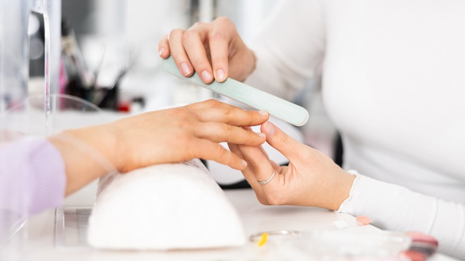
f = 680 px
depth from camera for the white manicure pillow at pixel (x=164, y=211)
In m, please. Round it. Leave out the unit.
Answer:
0.61
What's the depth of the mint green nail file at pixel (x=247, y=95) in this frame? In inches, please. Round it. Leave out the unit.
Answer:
30
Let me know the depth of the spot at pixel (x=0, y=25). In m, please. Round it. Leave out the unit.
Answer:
0.59
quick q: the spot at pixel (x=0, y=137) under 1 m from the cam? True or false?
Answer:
True.
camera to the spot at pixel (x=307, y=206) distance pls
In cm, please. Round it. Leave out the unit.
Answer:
79
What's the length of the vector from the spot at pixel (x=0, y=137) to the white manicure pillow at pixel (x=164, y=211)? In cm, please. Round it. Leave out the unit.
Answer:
16
